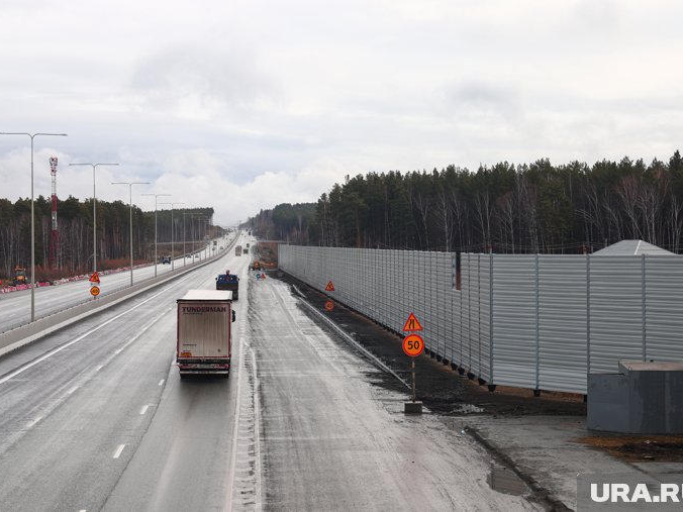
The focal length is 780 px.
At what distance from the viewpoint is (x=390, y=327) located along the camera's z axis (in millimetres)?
45013

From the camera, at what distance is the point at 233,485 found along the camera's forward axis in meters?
15.4

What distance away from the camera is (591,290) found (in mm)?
23499

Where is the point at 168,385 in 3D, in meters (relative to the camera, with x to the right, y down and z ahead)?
(-6.11, 4.56, 27.53)

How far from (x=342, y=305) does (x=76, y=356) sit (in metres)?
32.7

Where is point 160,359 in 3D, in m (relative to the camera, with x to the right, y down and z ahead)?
(-7.92, 4.50, 34.11)

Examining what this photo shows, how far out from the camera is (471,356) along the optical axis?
28507mm

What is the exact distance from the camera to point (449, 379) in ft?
95.7

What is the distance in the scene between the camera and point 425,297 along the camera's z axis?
3637 cm

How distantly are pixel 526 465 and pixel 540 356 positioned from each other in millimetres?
8029

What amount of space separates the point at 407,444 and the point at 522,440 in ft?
9.52

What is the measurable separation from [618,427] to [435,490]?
7.21m

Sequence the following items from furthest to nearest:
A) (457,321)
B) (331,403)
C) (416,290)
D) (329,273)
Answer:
(329,273) > (416,290) > (457,321) > (331,403)

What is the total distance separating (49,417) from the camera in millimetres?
21994

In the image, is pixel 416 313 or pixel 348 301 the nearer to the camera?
pixel 416 313

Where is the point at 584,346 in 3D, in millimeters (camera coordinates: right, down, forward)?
(7296, 2732, 23637)

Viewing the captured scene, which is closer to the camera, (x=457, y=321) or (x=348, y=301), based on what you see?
(x=457, y=321)

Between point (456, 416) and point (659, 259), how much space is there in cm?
731

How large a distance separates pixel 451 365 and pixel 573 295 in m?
8.99

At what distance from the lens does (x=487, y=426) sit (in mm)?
21089

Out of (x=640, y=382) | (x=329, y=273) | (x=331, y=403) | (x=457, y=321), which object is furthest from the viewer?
(x=329, y=273)

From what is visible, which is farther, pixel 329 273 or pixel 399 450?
pixel 329 273

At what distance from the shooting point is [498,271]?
26.2m
